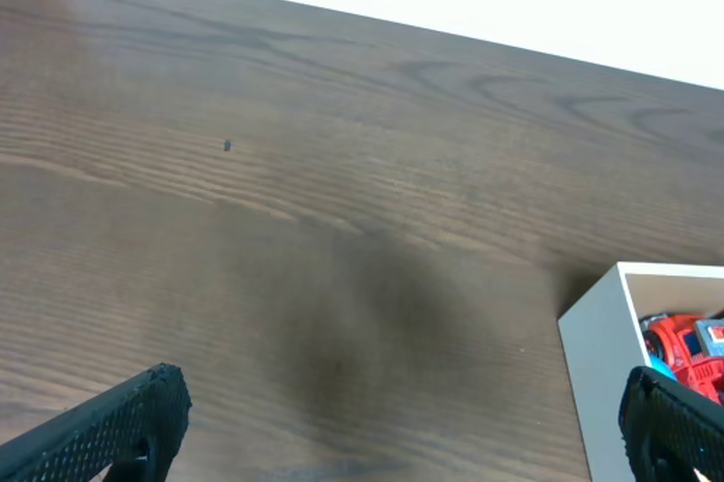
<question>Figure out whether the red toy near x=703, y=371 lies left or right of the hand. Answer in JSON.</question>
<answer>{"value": "right"}</answer>
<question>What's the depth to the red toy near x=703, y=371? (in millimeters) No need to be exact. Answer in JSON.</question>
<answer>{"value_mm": 321}</answer>
